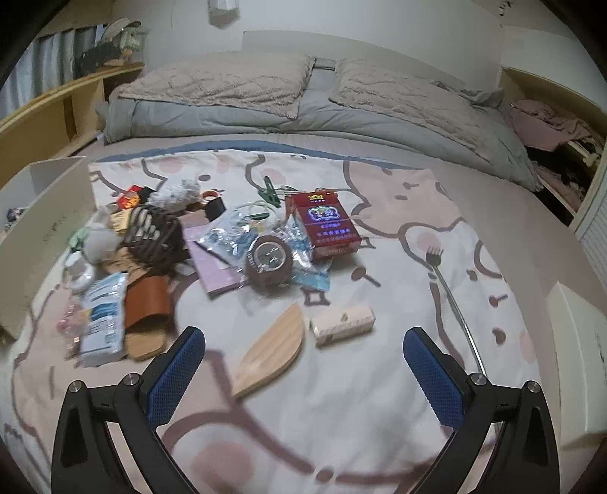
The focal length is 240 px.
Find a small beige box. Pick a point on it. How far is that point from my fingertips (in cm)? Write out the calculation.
Where the fingertips would meet: pixel (307, 326), depth ~ 12.9 cm
Small beige box: pixel (343, 323), depth ~ 19.0 cm
Forward = object depth - fingertip depth = 19.0 - 12.9 = 6.1 cm
Right of the fingertips ~ 3.1 cm
Down from the fingertips ~ 1.5 cm
Total distance = sqrt(forward**2 + right**2 + down**2) = sqrt(6.1**2 + 3.1**2 + 1.5**2) = 7.0 cm
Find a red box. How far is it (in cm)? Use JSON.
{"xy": [326, 224], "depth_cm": 24.8}
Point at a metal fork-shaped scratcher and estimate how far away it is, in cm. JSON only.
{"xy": [448, 292], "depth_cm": 24.2}
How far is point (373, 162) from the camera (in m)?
0.47
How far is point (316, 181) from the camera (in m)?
0.39
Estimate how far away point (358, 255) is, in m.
0.27
